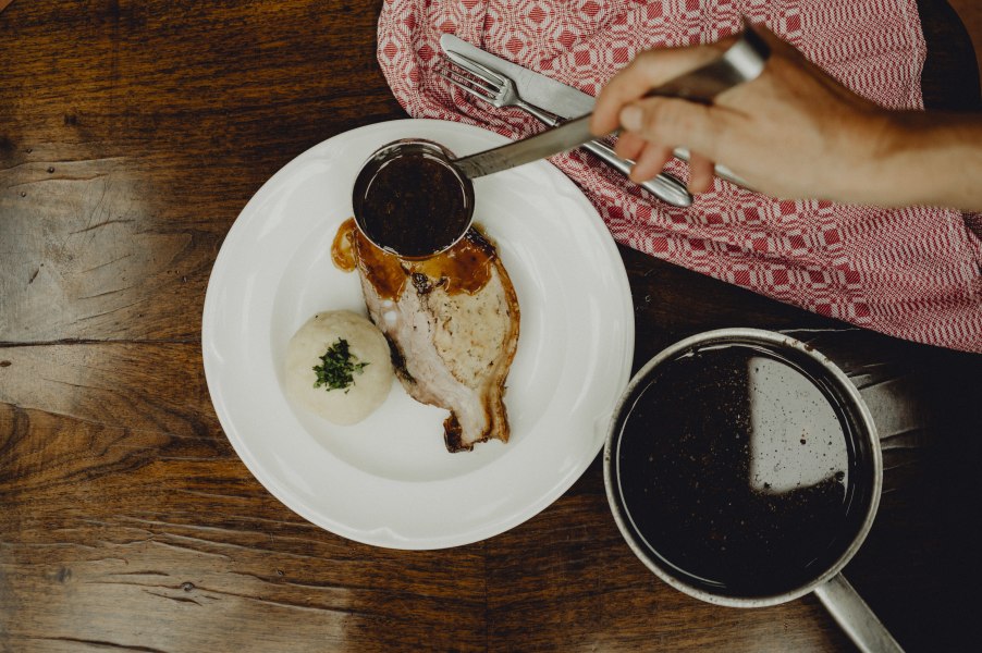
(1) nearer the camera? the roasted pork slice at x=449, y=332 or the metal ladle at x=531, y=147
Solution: The metal ladle.
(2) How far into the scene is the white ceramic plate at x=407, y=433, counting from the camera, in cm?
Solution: Approx. 60.0 cm.
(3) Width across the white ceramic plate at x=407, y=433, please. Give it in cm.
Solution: Approx. 30.6 cm.
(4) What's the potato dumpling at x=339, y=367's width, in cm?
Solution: Approx. 7.4 cm.
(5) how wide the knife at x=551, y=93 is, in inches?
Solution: Approx. 0.8 in.
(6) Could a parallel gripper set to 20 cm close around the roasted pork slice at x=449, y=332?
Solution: Yes.
